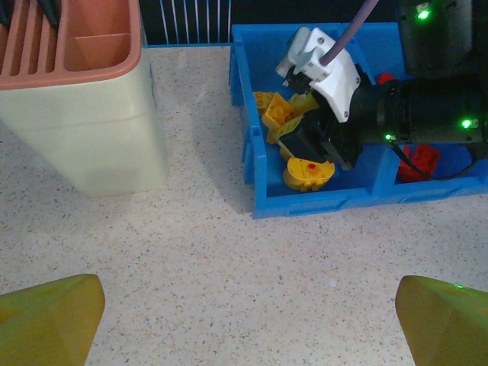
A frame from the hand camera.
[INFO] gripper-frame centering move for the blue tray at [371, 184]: right: 0.14 metres, down: 0.09 metres
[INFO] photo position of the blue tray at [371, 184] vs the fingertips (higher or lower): higher
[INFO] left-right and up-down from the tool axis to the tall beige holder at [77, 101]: left: 0.13 metres, up: 0.03 metres
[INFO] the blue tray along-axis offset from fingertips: 0.24 metres
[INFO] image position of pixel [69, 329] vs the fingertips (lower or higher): lower
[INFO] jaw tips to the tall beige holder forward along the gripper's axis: 0.16 metres
